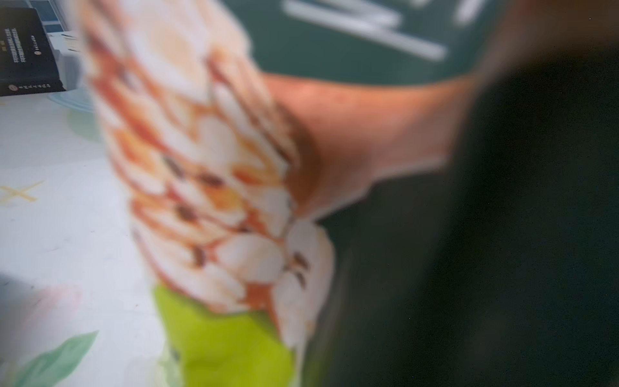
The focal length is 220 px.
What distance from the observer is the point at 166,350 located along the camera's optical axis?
0.341 feet

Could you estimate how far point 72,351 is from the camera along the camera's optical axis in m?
0.100

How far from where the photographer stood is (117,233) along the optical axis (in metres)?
0.146

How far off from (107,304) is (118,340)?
0.072ft

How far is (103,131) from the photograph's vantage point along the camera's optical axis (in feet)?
0.759

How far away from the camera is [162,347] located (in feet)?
0.345

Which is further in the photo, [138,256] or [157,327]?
[138,256]

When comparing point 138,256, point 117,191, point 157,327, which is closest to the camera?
point 157,327

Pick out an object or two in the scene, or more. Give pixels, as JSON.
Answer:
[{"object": "bag", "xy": [218, 168]}]

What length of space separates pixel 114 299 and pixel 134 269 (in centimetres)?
1.7

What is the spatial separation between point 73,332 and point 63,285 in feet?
0.099

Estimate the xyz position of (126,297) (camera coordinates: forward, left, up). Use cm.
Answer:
(11.9, 10.2, -5.0)

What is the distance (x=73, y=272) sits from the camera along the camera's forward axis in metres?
0.125

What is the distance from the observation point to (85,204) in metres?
0.160

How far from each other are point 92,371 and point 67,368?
0.011m

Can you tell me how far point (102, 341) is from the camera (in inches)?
4.10

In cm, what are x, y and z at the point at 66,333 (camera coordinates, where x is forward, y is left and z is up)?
(10.5, 11.9, -6.0)

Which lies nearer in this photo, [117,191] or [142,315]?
[142,315]
